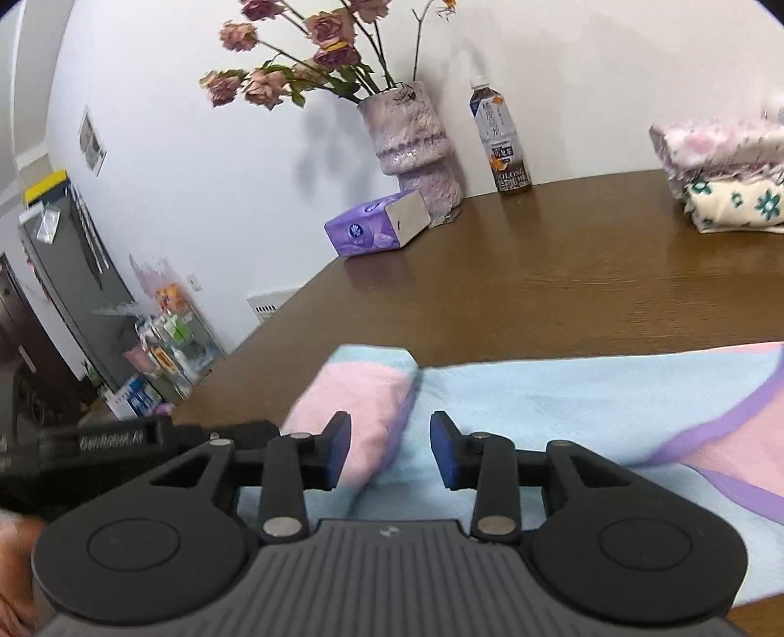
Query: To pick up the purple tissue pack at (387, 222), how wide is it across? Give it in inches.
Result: ~3.0 inches
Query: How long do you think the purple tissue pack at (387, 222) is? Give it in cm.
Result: ~16.3 centimeters
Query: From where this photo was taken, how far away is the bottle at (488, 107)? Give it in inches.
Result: ~19.1 inches
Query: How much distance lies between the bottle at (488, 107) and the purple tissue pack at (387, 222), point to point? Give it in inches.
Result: ~10.0 inches
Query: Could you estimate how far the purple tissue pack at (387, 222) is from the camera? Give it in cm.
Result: ~50.5 centimeters
